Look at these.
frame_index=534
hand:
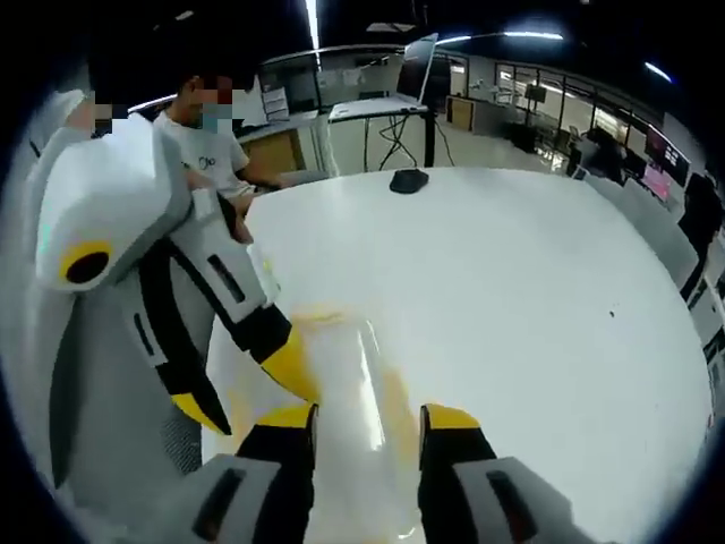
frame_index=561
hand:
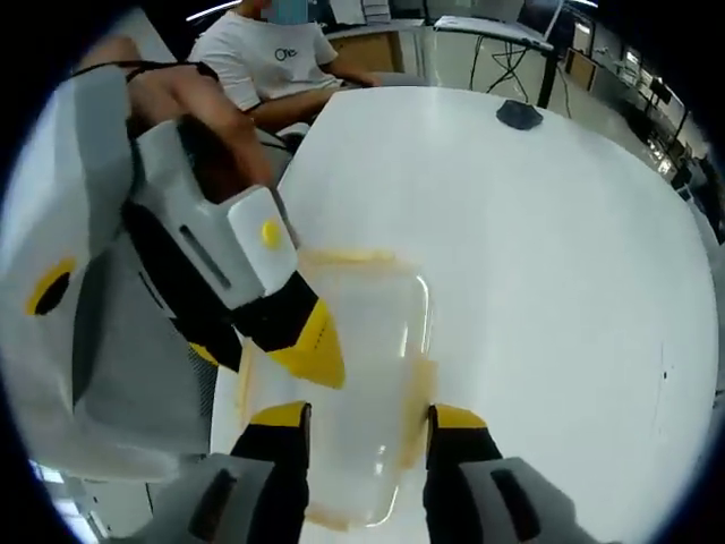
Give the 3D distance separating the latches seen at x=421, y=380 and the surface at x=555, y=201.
10.4 in
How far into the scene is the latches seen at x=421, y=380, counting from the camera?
Approximately 7.2 in.
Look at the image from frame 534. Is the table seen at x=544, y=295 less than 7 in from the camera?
No.
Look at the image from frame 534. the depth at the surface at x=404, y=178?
It's roughly 17.0 in from the lens.
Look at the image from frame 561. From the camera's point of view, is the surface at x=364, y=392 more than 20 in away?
No.
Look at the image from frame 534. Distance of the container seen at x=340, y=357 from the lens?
That's 9.4 in.
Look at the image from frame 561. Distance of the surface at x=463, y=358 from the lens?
Roughly 7.2 in from the viewpoint.
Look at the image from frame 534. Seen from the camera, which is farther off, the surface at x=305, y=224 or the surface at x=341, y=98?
The surface at x=341, y=98.
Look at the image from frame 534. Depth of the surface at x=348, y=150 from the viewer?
It's 99.0 in away.
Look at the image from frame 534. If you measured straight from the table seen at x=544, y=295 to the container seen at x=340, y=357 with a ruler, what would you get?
It comes to 11.2 in.
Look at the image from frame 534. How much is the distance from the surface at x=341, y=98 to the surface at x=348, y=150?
They're about 117.6 in apart.
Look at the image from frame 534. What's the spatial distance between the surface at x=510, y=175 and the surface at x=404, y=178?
Around 14.1 in.
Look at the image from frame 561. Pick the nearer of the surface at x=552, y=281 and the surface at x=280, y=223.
The surface at x=280, y=223 is closer.
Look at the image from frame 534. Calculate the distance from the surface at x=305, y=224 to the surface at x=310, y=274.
Roughly 5.0 in.
